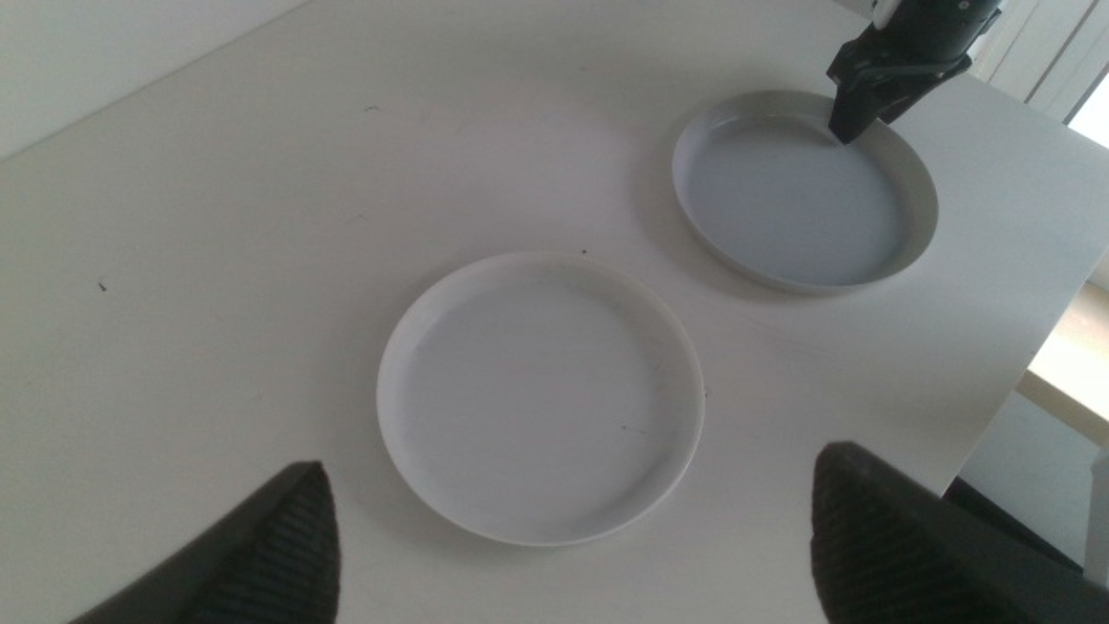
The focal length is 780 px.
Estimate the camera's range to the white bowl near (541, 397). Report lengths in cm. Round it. About 48 cm.
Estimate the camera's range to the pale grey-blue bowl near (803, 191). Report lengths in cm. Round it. About 60 cm.
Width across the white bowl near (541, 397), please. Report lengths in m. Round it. My estimate is 0.19 m.
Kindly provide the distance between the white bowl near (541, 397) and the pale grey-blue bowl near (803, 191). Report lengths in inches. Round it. Around 11 in, point to point.
